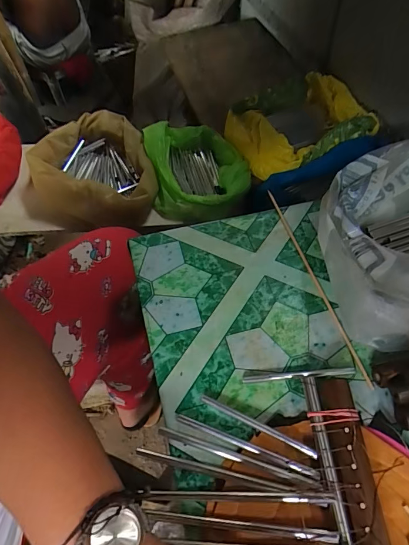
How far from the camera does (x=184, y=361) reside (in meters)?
0.32

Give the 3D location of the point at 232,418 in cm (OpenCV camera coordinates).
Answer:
(2.3, 11.8, 28.9)

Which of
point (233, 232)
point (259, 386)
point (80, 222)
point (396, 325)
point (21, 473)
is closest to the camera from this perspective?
point (21, 473)

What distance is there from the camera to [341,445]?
0.826ft

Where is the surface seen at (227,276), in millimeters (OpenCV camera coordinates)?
(24, 5, 370)

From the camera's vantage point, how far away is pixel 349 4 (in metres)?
0.63

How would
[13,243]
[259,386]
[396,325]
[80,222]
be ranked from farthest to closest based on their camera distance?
[13,243], [80,222], [259,386], [396,325]

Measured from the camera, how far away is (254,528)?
0.24 meters

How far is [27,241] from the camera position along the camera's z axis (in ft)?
3.56

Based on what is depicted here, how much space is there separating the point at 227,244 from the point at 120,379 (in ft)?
1.09

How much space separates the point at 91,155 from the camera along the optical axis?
0.70m

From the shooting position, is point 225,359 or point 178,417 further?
point 225,359

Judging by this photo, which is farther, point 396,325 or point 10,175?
point 10,175

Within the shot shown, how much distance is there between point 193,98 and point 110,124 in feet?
0.87

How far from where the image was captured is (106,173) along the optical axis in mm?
678

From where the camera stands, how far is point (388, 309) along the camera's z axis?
26.6 centimetres

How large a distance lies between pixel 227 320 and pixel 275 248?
4.03 inches

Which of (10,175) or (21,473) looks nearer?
(21,473)

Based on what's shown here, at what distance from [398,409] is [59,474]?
9.81 inches

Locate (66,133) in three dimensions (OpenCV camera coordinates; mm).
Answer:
(-255, -256, 658)

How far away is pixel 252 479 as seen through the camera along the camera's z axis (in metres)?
0.26

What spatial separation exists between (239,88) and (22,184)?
0.56m

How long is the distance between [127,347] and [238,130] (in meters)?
0.45
